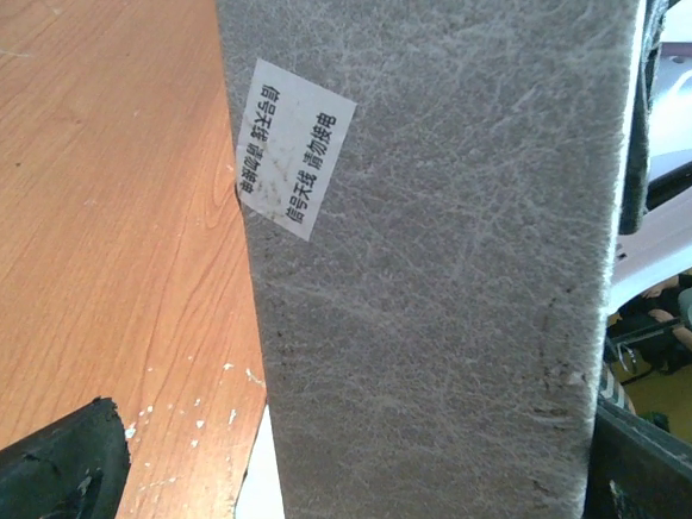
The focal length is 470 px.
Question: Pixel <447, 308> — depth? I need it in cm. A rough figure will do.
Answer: 8 cm

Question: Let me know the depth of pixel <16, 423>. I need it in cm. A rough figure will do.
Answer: 23 cm

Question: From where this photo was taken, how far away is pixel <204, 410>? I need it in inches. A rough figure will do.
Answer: 12 in

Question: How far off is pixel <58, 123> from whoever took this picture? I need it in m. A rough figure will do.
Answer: 0.32 m

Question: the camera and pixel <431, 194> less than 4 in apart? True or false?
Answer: True

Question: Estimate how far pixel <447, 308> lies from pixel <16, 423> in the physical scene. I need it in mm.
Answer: 243 mm

